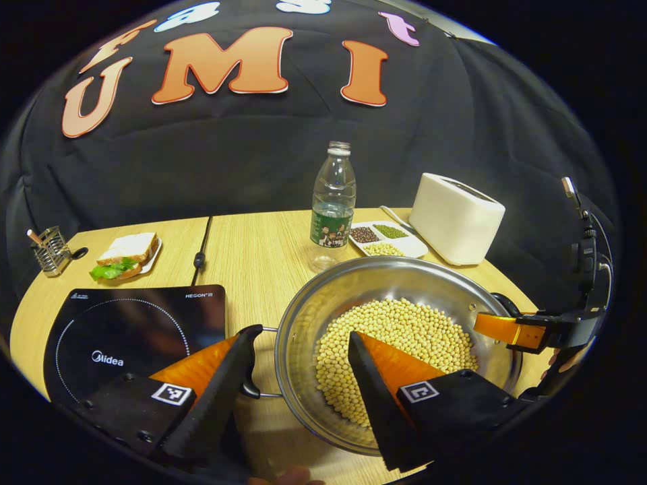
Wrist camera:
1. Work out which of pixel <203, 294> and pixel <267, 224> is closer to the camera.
pixel <203, 294>
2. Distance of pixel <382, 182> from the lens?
approximately 62.2 cm
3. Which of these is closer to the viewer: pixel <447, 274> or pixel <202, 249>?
pixel <447, 274>
